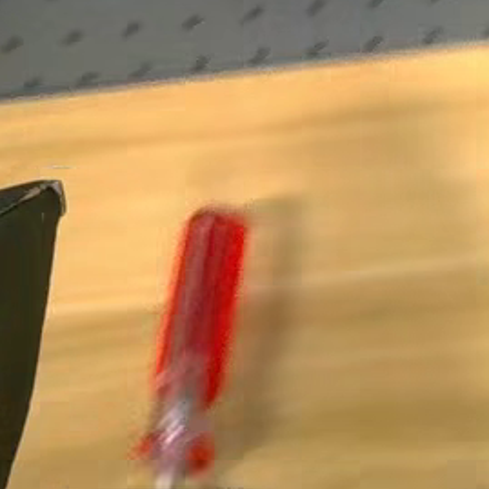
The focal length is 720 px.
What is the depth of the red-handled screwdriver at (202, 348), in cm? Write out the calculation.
True size ≈ 2.1 cm
Edge pixels: (159, 342), (229, 353)
Apparent size = √((229 - 159)² + (353 - 342)²) = 71 px
Distance = focal length · true size / apparent size = 720 · 2.1 / 71 = 21.3 cm
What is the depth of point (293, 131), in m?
0.270
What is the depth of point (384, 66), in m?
0.288
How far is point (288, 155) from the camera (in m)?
0.262
